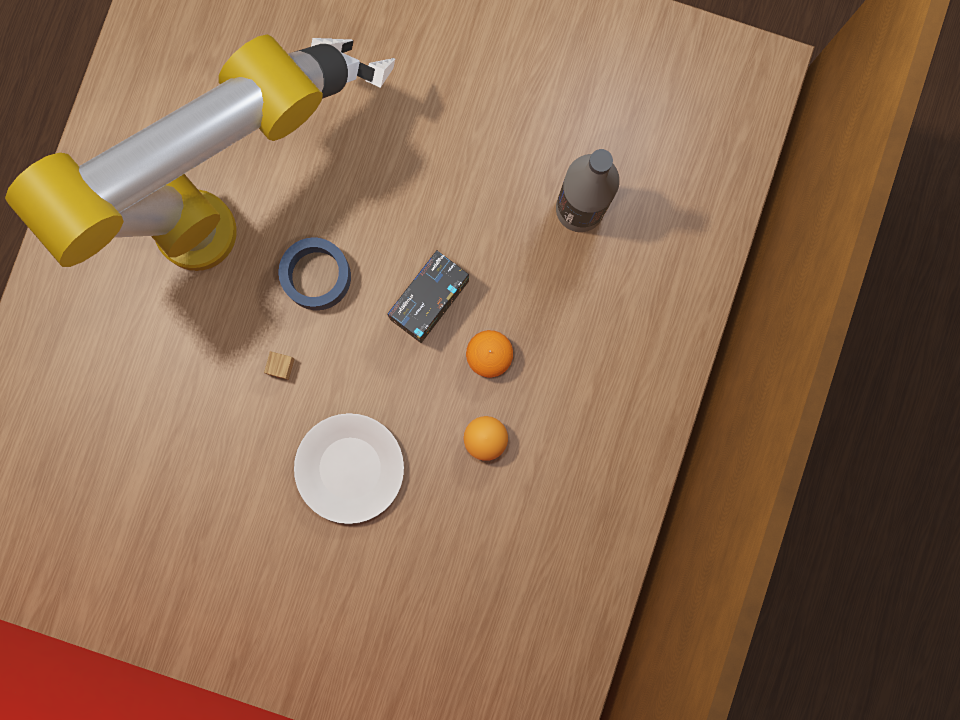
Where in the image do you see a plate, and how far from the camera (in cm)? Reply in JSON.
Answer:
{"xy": [348, 468], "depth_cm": 187.9}

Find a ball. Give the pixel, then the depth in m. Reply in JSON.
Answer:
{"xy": [485, 438], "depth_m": 1.822}

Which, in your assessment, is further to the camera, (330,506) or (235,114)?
(330,506)

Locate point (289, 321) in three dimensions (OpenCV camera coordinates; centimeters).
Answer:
(-29.1, -5.9, 190.1)

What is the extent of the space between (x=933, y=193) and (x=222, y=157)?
1.571 meters

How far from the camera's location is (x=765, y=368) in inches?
63.41

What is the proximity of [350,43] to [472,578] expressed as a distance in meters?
0.813

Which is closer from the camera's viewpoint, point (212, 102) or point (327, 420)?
point (212, 102)

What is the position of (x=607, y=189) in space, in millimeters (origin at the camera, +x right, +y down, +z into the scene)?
(175, -234, 1707)

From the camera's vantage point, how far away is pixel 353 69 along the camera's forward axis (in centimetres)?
173.1

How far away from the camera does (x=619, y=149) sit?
75.98 inches

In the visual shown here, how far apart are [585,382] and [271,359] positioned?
476 millimetres

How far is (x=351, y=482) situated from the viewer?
1877mm

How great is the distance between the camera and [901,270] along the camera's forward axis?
2664mm

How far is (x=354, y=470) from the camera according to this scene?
187.8cm

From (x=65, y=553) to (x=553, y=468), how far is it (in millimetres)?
745

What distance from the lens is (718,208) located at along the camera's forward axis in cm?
192.4

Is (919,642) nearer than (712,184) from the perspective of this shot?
No

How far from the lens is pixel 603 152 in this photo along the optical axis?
1622 millimetres
